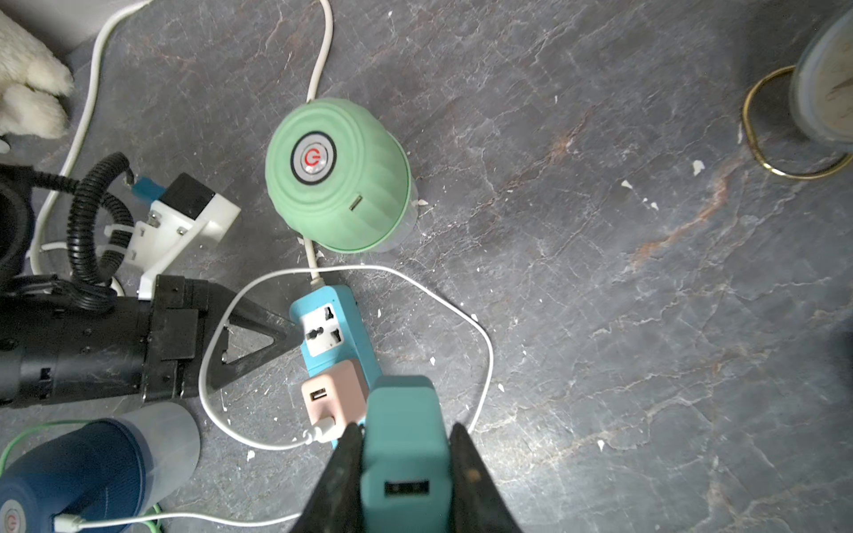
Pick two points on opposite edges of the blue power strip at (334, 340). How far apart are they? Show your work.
Real size ~ 5.4 cm
Opposite edges: (302, 352), (366, 329)
Apparent size = sqrt((366 - 302)**2 + (352 - 329)**2) = 68 px
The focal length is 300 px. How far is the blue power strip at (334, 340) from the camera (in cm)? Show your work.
Depth = focal length * real size / apparent size = 300 * 5.4 / 68 = 23.8 cm
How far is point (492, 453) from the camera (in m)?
0.24
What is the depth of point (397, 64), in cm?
28.0
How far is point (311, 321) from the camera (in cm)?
24.8
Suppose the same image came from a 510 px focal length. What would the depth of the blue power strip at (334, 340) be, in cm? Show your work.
Depth = focal length * real size / apparent size = 510 * 5.4 / 68 = 40.5 cm
